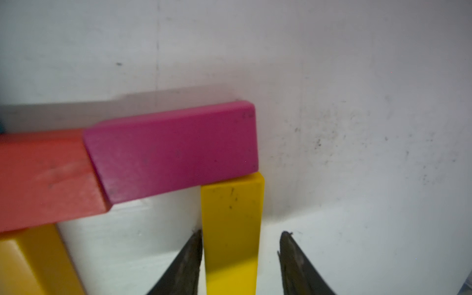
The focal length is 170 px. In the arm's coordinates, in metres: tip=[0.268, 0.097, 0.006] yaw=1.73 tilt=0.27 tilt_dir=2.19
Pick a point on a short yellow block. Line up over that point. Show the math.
Short yellow block: at (231, 216)
Spot straight below the gripper: (235, 241)
Gap right in the picture ~ -0.005 m
Gap up in the picture ~ 0.028 m
Picture right, in the arm's axes = (cos(yaw), sin(yaw)) = (cos(1.73), sin(1.73)) = (-0.159, 0.987)
Picture up, in the arm's axes = (-sin(yaw), cos(yaw)) = (-0.987, -0.159)
Move = gap right * picture right + gap up * picture up = -0.005 * (-0.159, 0.987) + 0.028 * (-0.987, -0.159) = (-0.027, -0.009) m
Goal = tip + move = (0.268, 0.097) + (-0.027, -0.009) = (0.241, 0.088) m
Distance to move = sqrt((-0.027)**2 + (-0.009)**2) = 0.028 m
Lined up to begin with (within 0.02 m)? 0.028 >= 0.02, so no
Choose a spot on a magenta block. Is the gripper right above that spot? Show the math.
Magenta block: at (173, 150)
Spot straight below the gripper: (235, 241)
Gap right in the picture ~ -0.026 m
Gap up in the picture ~ 0.059 m
Picture right, in the arm's axes = (cos(yaw), sin(yaw)) = (cos(1.73), sin(1.73)) = (-0.159, 0.987)
Picture up, in the arm's axes = (-sin(yaw), cos(yaw)) = (-0.987, -0.159)
Move = gap right * picture right + gap up * picture up = -0.026 * (-0.159, 0.987) + 0.059 * (-0.987, -0.159) = (-0.054, -0.035) m
Goal = tip + move = (0.268, 0.097) + (-0.054, -0.035) = (0.214, 0.062) m
Distance to move = sqrt((-0.054)**2 + (-0.035)**2) = 0.064 m
Lined up (within 0.02 m)? 0.064 >= 0.02, so no
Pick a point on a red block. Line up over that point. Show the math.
Red block: at (43, 176)
Spot straight below the gripper: (235, 241)
Gap right in the picture ~ -0.064 m
Gap up in the picture ~ 0.055 m
Picture right, in the arm's axes = (cos(yaw), sin(yaw)) = (cos(1.73), sin(1.73)) = (-0.159, 0.987)
Picture up, in the arm's axes = (-sin(yaw), cos(yaw)) = (-0.987, -0.159)
Move = gap right * picture right + gap up * picture up = -0.064 * (-0.159, 0.987) + 0.055 * (-0.987, -0.159) = (-0.044, -0.072) m
Goal = tip + move = (0.268, 0.097) + (-0.044, -0.072) = (0.224, 0.025) m
Distance to move = sqrt((-0.044)**2 + (-0.072)**2) = 0.084 m
Lined up to begin with (within 0.02 m)? 0.084 >= 0.02, so no
